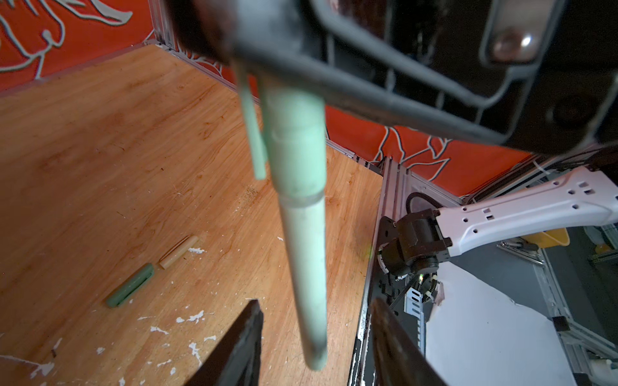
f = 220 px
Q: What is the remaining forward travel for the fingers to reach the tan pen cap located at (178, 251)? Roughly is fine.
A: 19 centimeters
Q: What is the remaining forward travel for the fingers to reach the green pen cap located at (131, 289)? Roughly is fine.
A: 14 centimeters
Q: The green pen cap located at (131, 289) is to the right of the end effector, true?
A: No
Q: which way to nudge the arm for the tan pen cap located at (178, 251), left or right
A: Left
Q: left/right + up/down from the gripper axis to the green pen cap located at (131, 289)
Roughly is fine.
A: Left: 24 centimeters, down: 16 centimeters
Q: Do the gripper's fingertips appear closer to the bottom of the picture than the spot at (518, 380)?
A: No
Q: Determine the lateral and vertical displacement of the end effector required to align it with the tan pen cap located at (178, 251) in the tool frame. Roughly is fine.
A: Left: 20 centimeters, down: 14 centimeters
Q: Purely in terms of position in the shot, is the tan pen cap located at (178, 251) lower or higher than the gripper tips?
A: Higher
